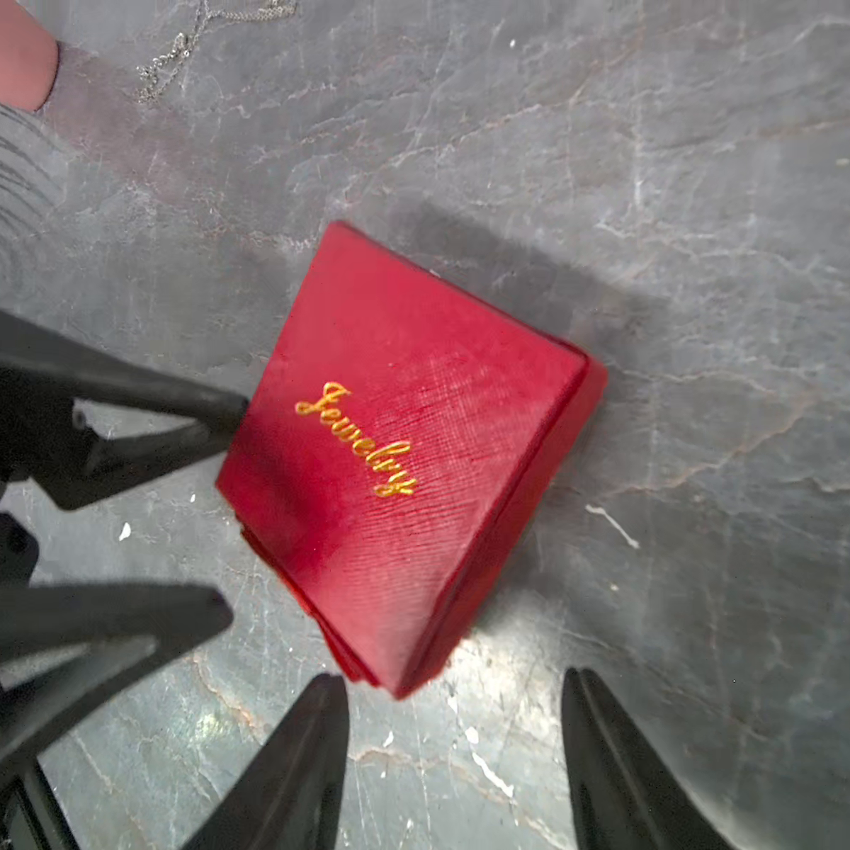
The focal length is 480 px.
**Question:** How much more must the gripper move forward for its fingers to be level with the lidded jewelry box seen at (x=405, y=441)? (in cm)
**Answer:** I'd say 3.6 cm.

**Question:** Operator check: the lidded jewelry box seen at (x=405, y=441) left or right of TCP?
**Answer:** Left!

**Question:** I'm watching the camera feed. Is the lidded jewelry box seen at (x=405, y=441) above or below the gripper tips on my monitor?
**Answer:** In the photo, the lidded jewelry box seen at (x=405, y=441) is above the gripper tips.

